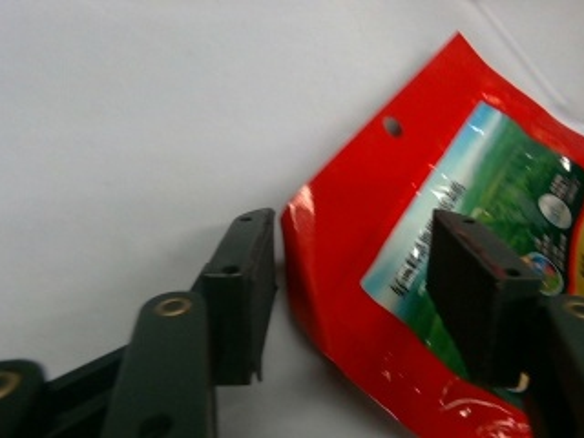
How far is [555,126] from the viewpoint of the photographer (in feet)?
0.551

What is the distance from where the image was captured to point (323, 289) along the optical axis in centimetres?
8.7

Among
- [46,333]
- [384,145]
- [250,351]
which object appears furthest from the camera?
[384,145]

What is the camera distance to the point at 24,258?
0.097 metres

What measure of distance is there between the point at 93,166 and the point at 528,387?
0.116m

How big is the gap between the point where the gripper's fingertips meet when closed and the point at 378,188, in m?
0.018

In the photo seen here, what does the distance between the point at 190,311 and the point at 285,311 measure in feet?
0.122

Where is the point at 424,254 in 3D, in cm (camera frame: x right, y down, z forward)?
(3.9, 1.0, 11.3)

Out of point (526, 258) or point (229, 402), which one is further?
point (526, 258)

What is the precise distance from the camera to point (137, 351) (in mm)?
55

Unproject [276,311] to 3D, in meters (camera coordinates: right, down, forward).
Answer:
(-0.004, 0.023, 0.098)

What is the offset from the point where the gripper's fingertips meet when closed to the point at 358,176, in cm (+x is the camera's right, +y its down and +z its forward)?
(0.3, -1.9, 0.2)

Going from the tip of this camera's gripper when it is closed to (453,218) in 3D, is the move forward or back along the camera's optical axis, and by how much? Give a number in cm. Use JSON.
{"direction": "back", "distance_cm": 2.2}

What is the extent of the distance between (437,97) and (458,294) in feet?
0.346

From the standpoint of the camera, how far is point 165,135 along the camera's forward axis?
0.125 meters

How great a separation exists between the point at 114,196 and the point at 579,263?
15.3 centimetres

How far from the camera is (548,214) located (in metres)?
0.141

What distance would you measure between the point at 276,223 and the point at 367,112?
0.239 feet

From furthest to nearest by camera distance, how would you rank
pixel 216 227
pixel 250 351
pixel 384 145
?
pixel 384 145, pixel 216 227, pixel 250 351

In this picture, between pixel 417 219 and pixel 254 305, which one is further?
pixel 417 219

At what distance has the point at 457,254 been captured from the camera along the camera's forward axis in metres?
0.078

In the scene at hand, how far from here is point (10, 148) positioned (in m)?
0.110

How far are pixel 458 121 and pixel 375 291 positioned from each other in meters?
0.096

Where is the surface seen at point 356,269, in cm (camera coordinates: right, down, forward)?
(1.5, 1.2, 9.2)

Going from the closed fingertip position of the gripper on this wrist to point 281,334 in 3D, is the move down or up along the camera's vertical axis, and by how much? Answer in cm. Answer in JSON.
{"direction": "down", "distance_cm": 2.4}

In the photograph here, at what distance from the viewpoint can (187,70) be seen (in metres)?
0.141

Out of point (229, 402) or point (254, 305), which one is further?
point (229, 402)
